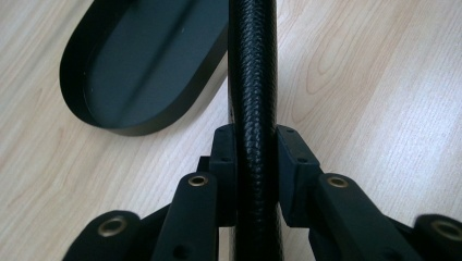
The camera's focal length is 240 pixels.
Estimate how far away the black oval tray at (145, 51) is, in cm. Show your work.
True size ≈ 16.1 cm
Edges: (60, 67), (215, 67)
Size in the image = 215 - 60 = 155 px
Depth = focal length × true size / size in the image = 240 × 16.1 / 155 = 24.9 cm
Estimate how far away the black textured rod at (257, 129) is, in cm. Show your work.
True size ≈ 1.6 cm
Edges: (236, 130), (275, 129)
Size in the image = √((275 - 236)² + (130 - 129)²) = 39 px
Depth = focal length × true size / size in the image = 240 × 1.6 / 39 = 9.8 cm
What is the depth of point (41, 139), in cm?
26.4
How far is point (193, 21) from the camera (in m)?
0.257
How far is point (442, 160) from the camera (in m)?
0.177
